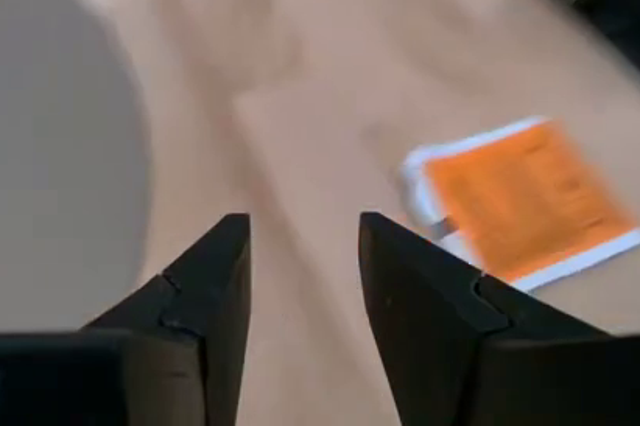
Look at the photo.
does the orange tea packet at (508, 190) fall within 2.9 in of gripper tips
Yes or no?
No.
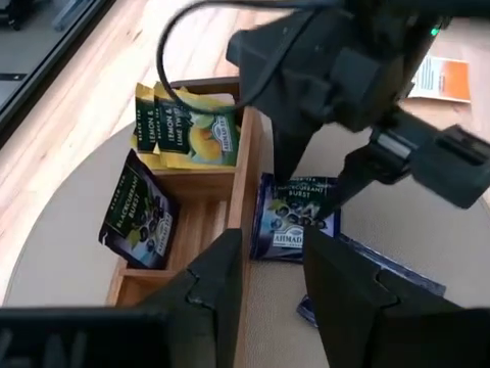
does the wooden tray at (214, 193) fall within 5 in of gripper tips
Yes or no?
No.
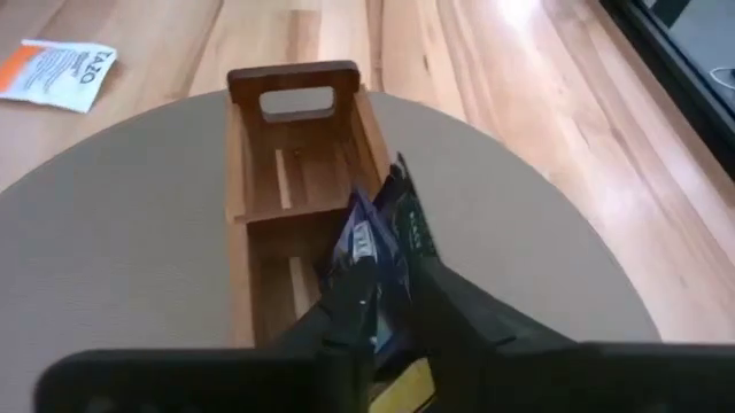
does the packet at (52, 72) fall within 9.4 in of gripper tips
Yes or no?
No.
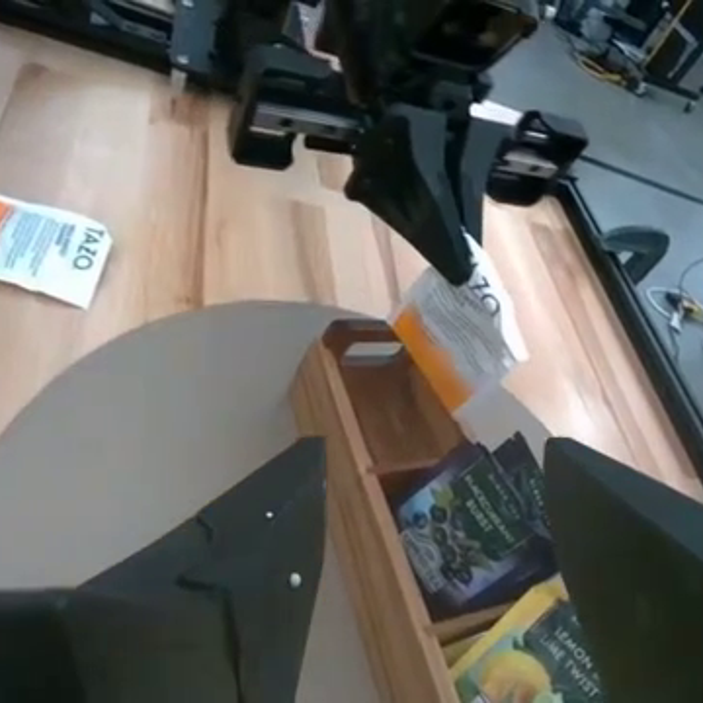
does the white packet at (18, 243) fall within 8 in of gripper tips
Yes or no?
No.
